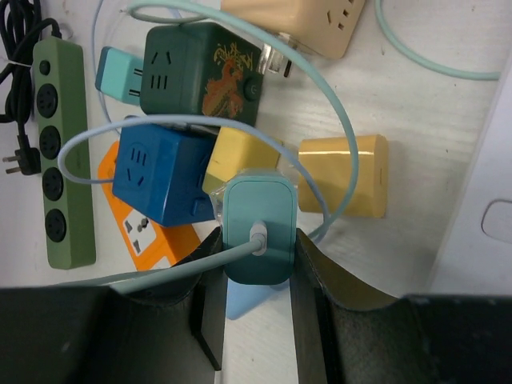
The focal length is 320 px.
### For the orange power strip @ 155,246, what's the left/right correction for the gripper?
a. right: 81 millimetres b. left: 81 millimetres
b

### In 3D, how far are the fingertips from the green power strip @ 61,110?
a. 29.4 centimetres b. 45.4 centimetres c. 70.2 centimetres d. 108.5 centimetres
a

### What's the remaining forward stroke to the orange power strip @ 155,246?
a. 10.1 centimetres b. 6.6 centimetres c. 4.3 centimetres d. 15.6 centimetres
c

